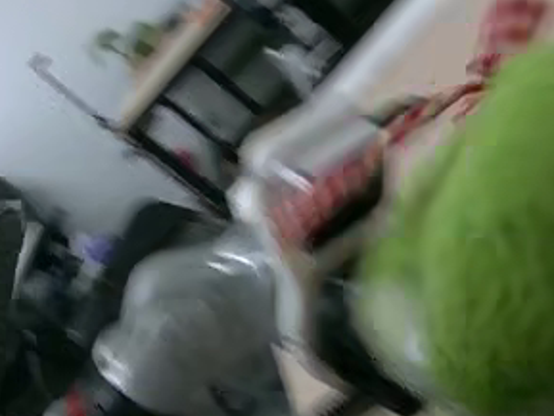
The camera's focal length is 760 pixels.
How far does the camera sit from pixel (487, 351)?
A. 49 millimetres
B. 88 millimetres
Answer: B. 88 millimetres
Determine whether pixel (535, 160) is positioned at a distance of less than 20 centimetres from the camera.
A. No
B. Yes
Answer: B. Yes
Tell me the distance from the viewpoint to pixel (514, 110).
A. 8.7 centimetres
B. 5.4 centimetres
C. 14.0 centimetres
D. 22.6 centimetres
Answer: A. 8.7 centimetres
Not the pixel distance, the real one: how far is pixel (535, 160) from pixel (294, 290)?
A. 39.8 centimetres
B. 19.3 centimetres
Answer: B. 19.3 centimetres
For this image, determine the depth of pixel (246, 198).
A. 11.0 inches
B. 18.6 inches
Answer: A. 11.0 inches
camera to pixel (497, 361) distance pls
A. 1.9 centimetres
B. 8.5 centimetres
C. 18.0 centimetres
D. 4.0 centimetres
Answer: B. 8.5 centimetres
